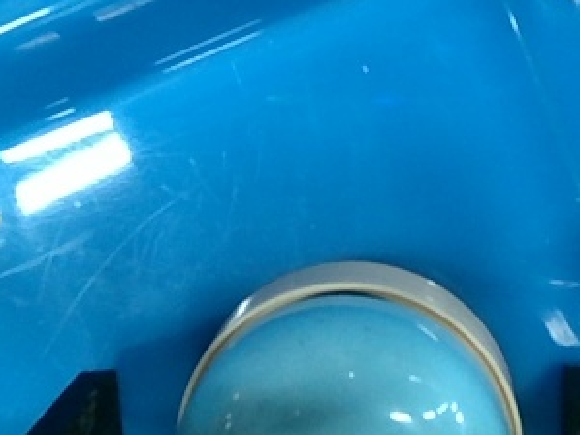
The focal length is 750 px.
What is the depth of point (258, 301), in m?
0.14
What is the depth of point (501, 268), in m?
0.14
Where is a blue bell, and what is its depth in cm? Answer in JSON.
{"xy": [344, 424], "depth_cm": 11.1}
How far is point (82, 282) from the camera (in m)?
0.15
